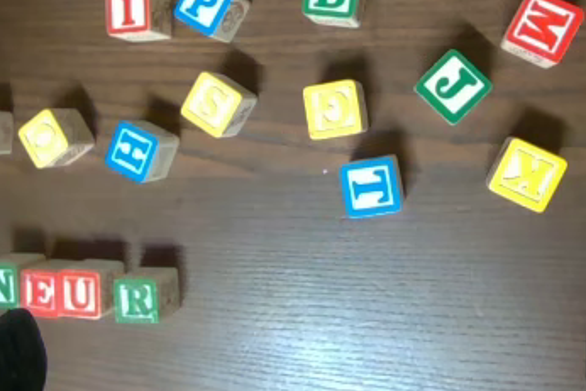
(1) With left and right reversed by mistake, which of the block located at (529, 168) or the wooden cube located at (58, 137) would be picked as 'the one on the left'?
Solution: The block.
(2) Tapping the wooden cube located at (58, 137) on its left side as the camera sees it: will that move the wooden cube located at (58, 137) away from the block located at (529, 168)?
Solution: No.
